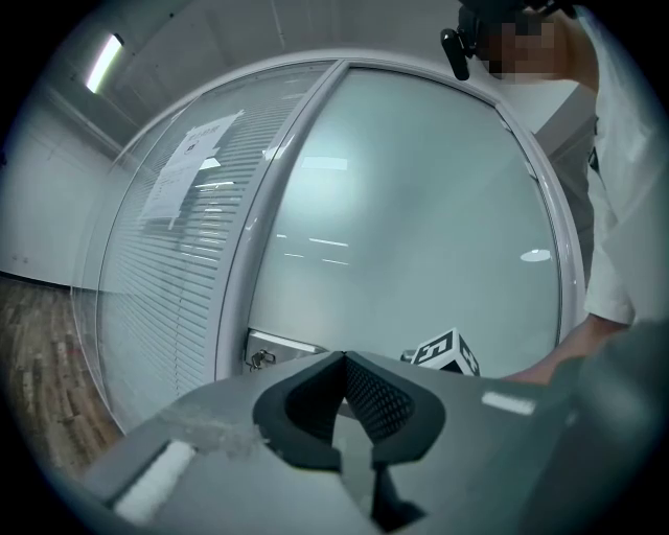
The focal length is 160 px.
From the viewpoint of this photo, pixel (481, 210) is 67.5 centimeters away.
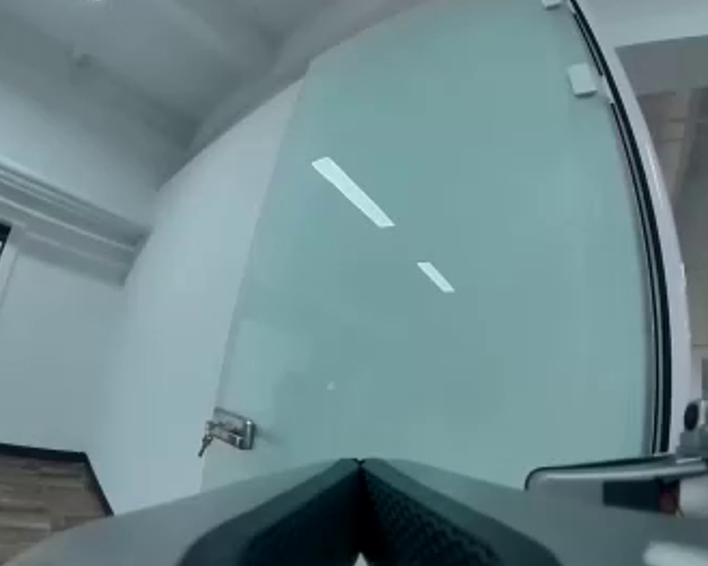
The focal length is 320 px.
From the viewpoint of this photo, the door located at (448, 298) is 51.8 centimeters away.
